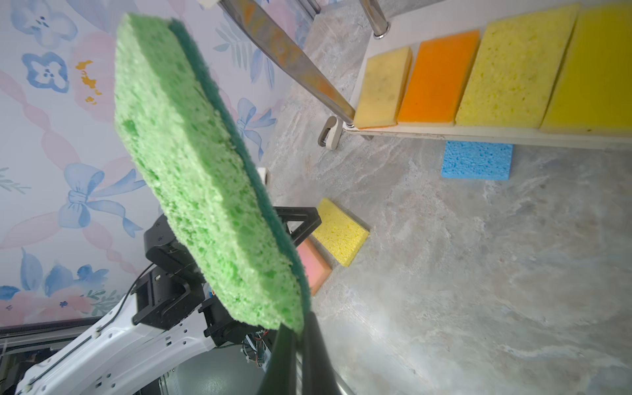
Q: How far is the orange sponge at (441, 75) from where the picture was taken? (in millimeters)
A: 297 millimeters, roughly.
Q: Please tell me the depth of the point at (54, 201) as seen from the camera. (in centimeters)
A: Roughly 46.1 centimeters from the viewpoint.
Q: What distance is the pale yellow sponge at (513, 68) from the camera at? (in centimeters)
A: Looks like 25.1 centimeters.
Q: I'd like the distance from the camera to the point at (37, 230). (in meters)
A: Around 0.461 meters.
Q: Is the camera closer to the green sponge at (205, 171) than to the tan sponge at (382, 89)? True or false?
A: true
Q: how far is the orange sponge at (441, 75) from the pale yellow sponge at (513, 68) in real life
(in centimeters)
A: Close to 7.1 centimeters.
